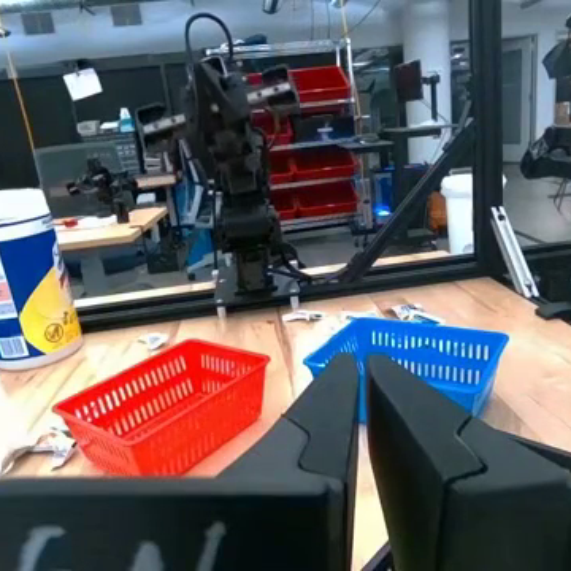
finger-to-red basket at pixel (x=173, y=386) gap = 16.6 inches
